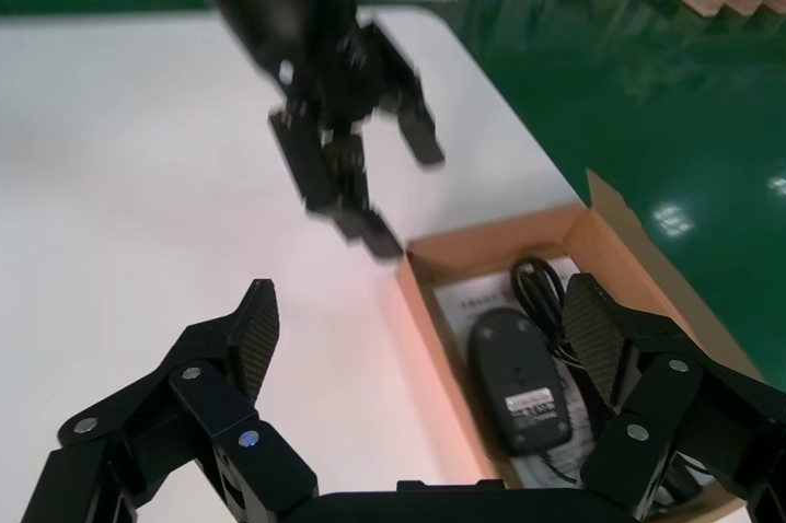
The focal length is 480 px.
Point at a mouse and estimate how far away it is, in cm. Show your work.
Location: (515, 378)
Edges: (489, 310), (546, 449)
Size in the image = √((546 - 489)² + (449 - 310)²) = 150 px
Actual size ≈ 11.5 cm
Distance from the camera = focal length × actual size / size in the image = 480 × 11.5 / 150 = 36.8 cm
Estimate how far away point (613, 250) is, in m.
0.422
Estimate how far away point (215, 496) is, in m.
0.303
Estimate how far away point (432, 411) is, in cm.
36.4
